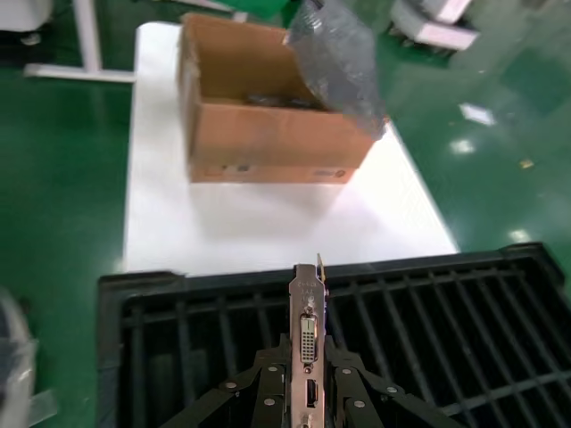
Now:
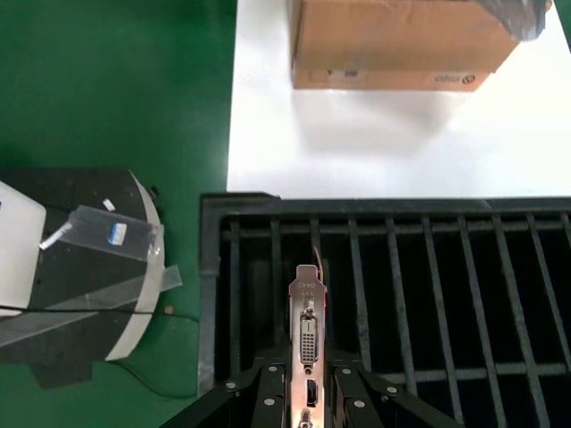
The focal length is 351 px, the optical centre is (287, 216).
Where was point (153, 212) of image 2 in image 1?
[20, 327]
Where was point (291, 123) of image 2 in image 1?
[189, 213]
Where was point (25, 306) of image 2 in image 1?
out of view
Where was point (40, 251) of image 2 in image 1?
out of view
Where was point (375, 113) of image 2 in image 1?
[267, 203]
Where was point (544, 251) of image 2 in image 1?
[423, 305]
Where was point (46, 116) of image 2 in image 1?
out of view
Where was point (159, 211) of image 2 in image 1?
[31, 325]
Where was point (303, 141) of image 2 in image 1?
[203, 229]
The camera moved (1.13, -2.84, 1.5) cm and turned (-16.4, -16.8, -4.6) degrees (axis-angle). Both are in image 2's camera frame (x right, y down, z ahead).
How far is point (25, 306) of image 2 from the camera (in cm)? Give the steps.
Match in image 1: out of view, so can't triangulate
Estimated depth: about 85.7 cm
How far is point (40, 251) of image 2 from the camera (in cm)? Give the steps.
Match in image 1: out of view, so can't triangulate
Estimated depth: about 91.4 cm
